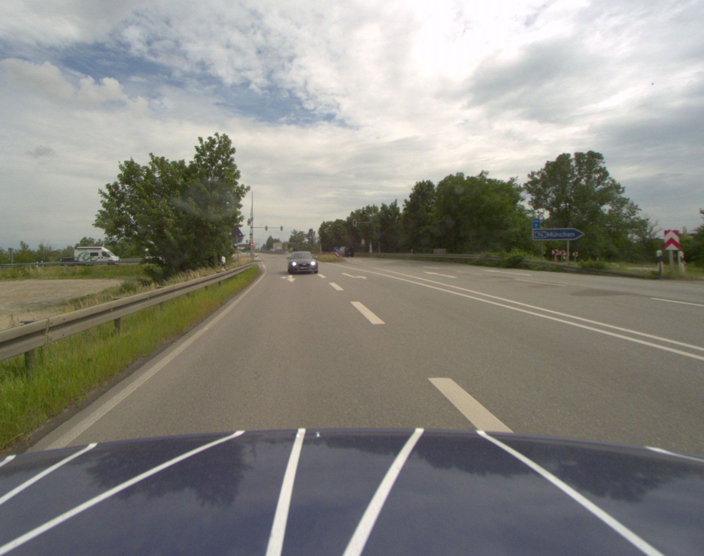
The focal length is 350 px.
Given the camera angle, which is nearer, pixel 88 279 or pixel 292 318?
pixel 292 318

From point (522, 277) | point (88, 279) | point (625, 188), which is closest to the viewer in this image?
point (522, 277)

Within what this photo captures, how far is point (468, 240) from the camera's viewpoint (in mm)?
36639

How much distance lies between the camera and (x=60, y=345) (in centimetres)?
391

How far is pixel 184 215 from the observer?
21.6m

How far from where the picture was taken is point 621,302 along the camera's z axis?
10601mm

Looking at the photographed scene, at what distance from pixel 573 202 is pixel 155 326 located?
65716 mm

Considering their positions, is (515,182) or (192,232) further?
(515,182)

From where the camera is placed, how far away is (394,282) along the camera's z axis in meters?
16.8

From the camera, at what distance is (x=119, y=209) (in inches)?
731

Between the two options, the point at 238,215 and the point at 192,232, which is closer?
the point at 192,232

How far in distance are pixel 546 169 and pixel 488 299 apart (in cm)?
5917

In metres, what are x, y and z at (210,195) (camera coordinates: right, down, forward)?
(-8.26, -4.78, 18.89)

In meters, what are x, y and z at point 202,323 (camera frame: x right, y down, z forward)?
(-3.46, 1.05, 7.67)

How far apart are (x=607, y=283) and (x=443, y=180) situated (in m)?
22.8

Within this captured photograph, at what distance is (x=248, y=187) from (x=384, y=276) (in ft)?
31.6

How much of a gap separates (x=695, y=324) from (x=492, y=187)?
81.6 ft

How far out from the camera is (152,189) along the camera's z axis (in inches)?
695

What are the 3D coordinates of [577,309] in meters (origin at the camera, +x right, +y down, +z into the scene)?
(5.33, 0.72, 9.41)

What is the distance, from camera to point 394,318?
8.40 metres

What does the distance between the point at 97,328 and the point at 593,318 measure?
9625 millimetres

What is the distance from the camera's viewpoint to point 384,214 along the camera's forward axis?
5438 centimetres

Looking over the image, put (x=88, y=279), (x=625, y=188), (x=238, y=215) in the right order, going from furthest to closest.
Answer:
1. (x=625, y=188)
2. (x=88, y=279)
3. (x=238, y=215)
